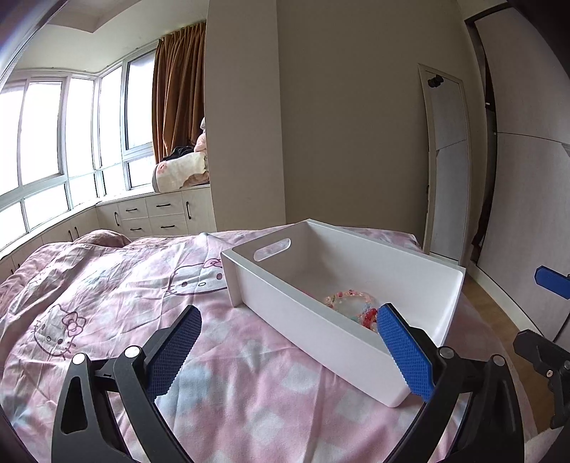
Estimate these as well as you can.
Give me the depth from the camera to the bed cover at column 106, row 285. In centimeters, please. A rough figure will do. Looking through the camera, the bed cover at column 106, row 285 is about 38 centimeters away.
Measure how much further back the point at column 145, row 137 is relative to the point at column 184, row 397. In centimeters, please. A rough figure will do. How much farther the point at column 145, row 137 is than the point at column 184, row 397 from the camera: 157 centimeters.
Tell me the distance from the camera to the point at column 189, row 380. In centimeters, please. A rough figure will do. The point at column 189, row 380 is at a depth of 21 centimeters.
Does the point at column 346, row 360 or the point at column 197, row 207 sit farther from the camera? Checking the point at column 346, row 360 against the point at column 197, row 207, the farther from the camera turns out to be the point at column 197, row 207.
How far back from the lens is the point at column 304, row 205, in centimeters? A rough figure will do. By my estimate, the point at column 304, row 205 is 116 centimeters from the camera.
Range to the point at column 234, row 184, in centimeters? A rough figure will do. The z-distance from the camera to the point at column 234, row 184 is 104 centimeters.
